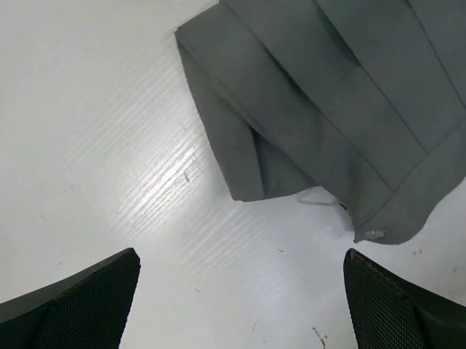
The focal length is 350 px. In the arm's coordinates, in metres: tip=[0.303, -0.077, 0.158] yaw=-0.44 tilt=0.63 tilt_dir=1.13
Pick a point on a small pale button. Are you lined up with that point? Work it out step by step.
Small pale button: pixel (374, 234)
Going straight down, the gripper lands at: (246, 194)
Offset right in the image ≈ 0.103 m
Offset up in the image ≈ -0.032 m
Image right, in the arm's axes = (cos(yaw), sin(yaw)) = (cos(-0.44), sin(-0.44)) = (0.905, -0.426)
Image up, in the arm's axes = (-sin(yaw), cos(yaw)) = (0.426, 0.905)
Move = offset right · image right + offset up · image up = 0.103 · (0.905, -0.426) + (-0.032) · (0.426, 0.905) = (0.080, -0.073) m
New position = tip + move = (0.303, -0.077) + (0.080, -0.073) = (0.383, -0.150) m
Distance to move = √(0.080² + (-0.073)²) = 0.108 m
Lined up (within 0.02 m)? 0.108 ≥ 0.02, so no
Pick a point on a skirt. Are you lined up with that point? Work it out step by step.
Skirt: pixel (370, 112)
Going straight down, the gripper lands at: (246, 194)
Offset right in the image ≈ 0.091 m
Offset up in the image ≈ 0.063 m
Image right, in the arm's axes = (cos(yaw), sin(yaw)) = (cos(-0.44), sin(-0.44)) = (0.905, -0.426)
Image up, in the arm's axes = (-sin(yaw), cos(yaw)) = (0.426, 0.905)
Move = offset right · image right + offset up · image up = 0.091 · (0.905, -0.426) + 0.063 · (0.426, 0.905) = (0.109, 0.018) m
New position = tip + move = (0.303, -0.077) + (0.109, 0.018) = (0.412, -0.059) m
Distance to move = √(0.109² + 0.018²) = 0.110 m
Lined up (within 0.02 m)? 0.110 ≥ 0.02, so no
